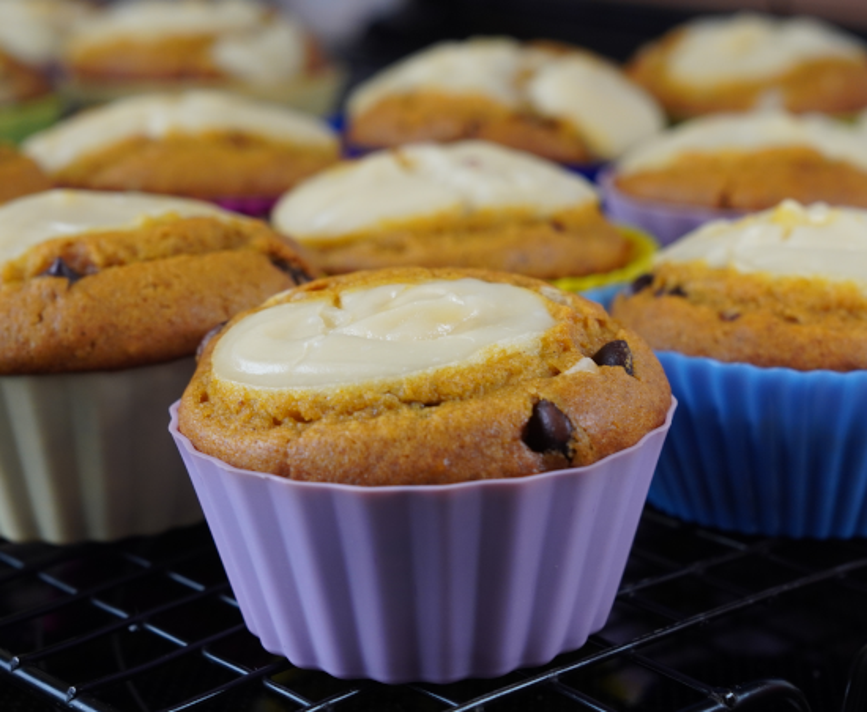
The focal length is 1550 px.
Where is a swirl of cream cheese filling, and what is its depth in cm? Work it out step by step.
Position in the image: (382, 333)
Opposite edges: (212, 361), (549, 314)
Apparent size = sqrt((549 - 212)^2 + (361 - 314)^2) = 340 px
Physical size: about 4.9 cm
Depth = focal length * physical size / apparent size = 1550 * 4.9 / 340 = 22.3 cm
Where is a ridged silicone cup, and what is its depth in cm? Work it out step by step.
Position in the image: (426, 563)
Opposite edges: (227, 567), (625, 558)
Apparent size = sqrt((625 - 227)^2 + (567 - 558)^2) = 398 px
Physical size: about 5.6 cm
Depth = focal length * physical size / apparent size = 1550 * 5.6 / 398 = 21.8 cm
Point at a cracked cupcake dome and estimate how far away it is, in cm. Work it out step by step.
Position in the image: (421, 381)
Opposite edges: (189, 386), (662, 377)
Apparent size = sqrt((662 - 189)^2 + (386 - 377)^2) = 473 px
Physical size: about 6.7 cm
Depth = focal length * physical size / apparent size = 1550 * 6.7 / 473 = 22.0 cm
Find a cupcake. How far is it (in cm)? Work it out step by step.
Position in the image: (423, 467)
Opposite edges: (196, 481), (654, 457)
Apparent size = sqrt((654 - 196)^2 + (481 - 457)^2) = 459 px
Physical size: about 6.4 cm
Depth = focal length * physical size / apparent size = 1550 * 6.4 / 459 = 21.6 cm
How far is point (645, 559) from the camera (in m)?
0.262
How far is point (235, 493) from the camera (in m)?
0.215
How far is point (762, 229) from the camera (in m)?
0.275
